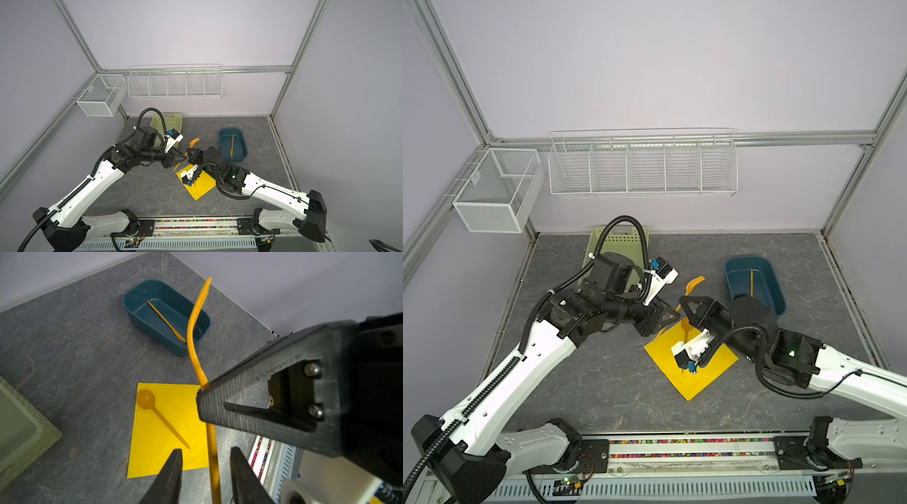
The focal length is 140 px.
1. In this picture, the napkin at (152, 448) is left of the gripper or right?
Left
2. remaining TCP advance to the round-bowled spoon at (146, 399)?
228mm
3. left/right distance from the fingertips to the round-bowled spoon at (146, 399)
139mm left
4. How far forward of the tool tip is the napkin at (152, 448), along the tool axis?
162mm
